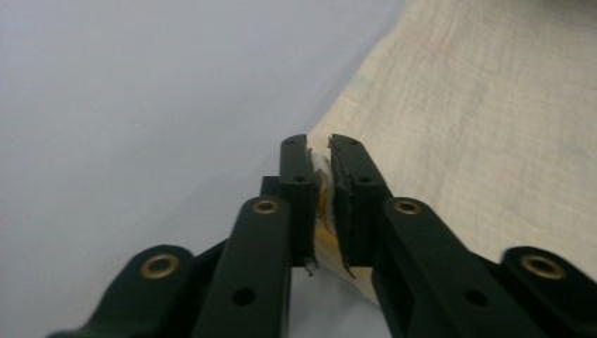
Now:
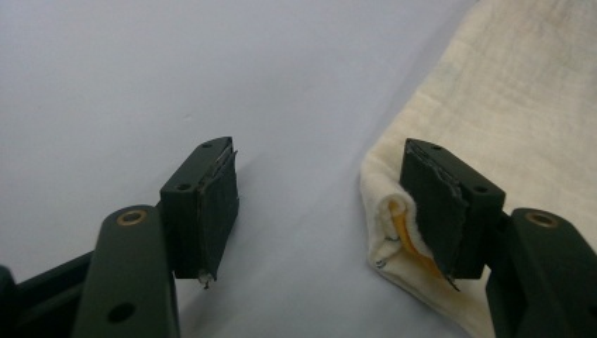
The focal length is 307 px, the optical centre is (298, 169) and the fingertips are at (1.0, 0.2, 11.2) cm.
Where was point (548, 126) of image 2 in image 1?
[440, 130]
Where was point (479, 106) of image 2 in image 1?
[390, 109]
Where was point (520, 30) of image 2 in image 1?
[417, 57]
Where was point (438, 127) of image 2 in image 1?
[359, 124]
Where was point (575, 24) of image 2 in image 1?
[459, 55]
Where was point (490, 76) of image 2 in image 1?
[397, 88]
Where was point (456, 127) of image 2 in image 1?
[374, 125]
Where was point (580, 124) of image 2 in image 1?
[460, 132]
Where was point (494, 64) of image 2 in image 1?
[399, 79]
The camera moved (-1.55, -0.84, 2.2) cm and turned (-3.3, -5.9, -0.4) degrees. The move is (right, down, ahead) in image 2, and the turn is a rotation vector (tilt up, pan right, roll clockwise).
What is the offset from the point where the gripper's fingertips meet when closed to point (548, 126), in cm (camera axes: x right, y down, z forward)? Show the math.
Same point in image 1: (440, 130)
Lens distortion: small
Without the rotation = (440, 130) rotated by (3.3, 5.9, 0.4) degrees = (482, 110)
Parallax in x = 482 - 548 = -66 px
Pixels from centre = 482 - 298 = 184 px
Depth = (focal length * move right - pixels from centre * move ahead) / parallax = (307 * (-1.55) - 184 * 2.2) / (-66) = (-475.85 - 404.8) / (-66) = -880.65 / (-66) = 13.3 cm
Right of the camera: about 11.0 cm
Down from the camera: about -1.9 cm
From the fingertips = (right, down, depth) - fingertips = (11.0, -1.9, 13.3) - (1.0, 0.2, 11.2) = (10.0, -2.1, 2.1) cm
Between the fingers? no
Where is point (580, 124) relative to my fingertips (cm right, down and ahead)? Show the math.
Same point in image 1: (460, 132)
Lens distortion: small
Without the rotation = (460, 132) rotated by (3.3, 5.9, 0.4) degrees = (505, 112)
Parallax in x = 505 - 580 = -75 px
Pixels from centre = 505 - 298 = 207 px
Depth = (focal length * move right - pixels from centre * move ahead) / parallax = (307 * (-1.55) - 207 * 2.2) / (-75) = (-475.85 - 455.4) / (-75) = -931.25 / (-75) = 12.4 cm
Right of the camera = (x - centre x) * depth / focal length = (580 - 298) * 12.4 / 307 = 11.4 cm
Down from the camera = (y - centre y) * depth / focal length = (124 - 169) * 12.4 / 307 = -1.8 cm
From the fingertips = (right, down, depth) - fingertips = (11.4, -1.8, 12.4) - (1.0, 0.2, 11.2) = (10.4, -2.0, 1.2) cm
Between the fingers? no
